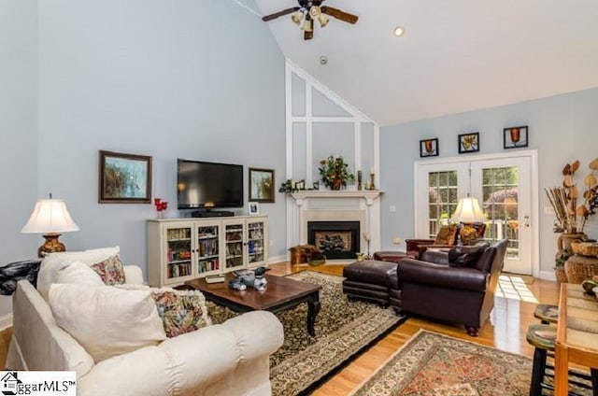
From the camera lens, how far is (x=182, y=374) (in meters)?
1.21

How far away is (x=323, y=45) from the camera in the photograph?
5.58 meters

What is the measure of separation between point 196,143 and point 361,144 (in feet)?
11.0

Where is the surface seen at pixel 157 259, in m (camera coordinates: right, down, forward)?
(-1.91, 0.83, 4.23)

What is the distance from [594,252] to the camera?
3.79 m

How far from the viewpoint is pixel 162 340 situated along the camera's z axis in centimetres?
134

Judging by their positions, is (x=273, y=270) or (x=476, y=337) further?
(x=273, y=270)

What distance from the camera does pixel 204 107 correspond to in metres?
5.07

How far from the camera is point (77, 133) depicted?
372 cm

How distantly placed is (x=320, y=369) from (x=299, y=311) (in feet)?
3.60

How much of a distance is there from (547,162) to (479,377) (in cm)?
413

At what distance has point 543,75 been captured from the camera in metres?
4.56

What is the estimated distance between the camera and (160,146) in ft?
14.9

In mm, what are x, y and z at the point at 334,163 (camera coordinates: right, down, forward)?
(729, -691, 6355)

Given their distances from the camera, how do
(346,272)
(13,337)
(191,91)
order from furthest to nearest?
(191,91) → (346,272) → (13,337)

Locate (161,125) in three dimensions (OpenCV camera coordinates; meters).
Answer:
(-1.99, -1.05, 4.54)

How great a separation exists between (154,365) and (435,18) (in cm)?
511

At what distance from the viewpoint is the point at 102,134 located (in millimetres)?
3947

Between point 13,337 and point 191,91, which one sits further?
point 191,91

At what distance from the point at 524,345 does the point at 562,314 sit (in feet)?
4.49

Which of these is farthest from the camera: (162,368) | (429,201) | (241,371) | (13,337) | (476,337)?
(429,201)

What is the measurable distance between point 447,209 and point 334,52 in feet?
11.6

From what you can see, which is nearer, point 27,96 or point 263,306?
point 263,306
